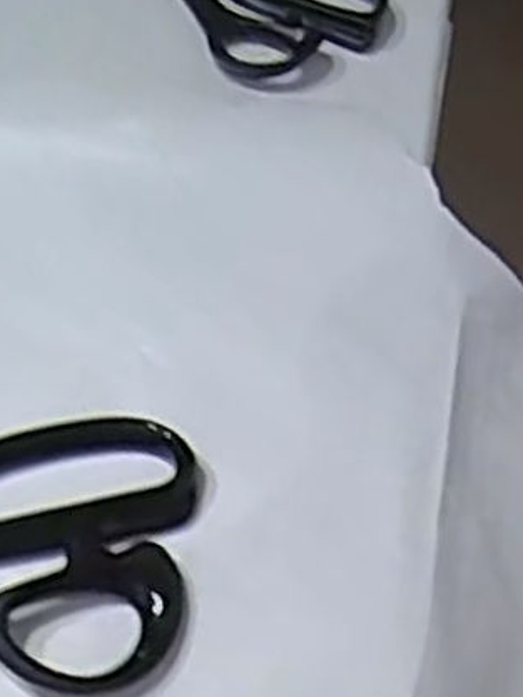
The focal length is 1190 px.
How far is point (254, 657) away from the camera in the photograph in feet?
1.09

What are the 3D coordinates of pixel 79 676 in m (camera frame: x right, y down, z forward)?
(-0.049, 0.088, 0.323)

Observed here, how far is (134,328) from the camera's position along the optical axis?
15.49 inches

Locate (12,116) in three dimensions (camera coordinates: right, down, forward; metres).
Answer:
(-0.092, -0.086, 0.432)

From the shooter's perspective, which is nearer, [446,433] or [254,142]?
[446,433]

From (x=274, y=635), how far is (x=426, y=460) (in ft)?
0.24

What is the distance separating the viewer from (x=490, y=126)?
1.37 m

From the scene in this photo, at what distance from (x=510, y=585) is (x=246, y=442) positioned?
89 millimetres

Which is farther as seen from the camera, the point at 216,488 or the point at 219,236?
the point at 219,236

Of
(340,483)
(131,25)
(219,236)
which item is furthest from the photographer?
(131,25)

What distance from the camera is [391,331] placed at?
0.40 meters

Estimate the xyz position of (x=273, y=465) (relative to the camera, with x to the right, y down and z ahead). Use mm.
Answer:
(3, 36, 366)

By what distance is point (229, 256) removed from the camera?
0.41 metres

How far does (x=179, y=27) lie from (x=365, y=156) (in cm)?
10.9

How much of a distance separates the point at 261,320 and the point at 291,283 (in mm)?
17

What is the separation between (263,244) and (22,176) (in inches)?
3.54

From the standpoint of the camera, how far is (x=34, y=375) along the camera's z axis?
1.254 ft

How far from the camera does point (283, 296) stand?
1.331 feet

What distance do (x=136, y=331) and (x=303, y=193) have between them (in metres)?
0.08

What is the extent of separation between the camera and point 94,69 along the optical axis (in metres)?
0.45

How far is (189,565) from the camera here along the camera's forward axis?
0.34 meters

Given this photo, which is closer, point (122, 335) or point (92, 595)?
point (92, 595)

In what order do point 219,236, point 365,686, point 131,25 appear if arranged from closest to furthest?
1. point 365,686
2. point 219,236
3. point 131,25
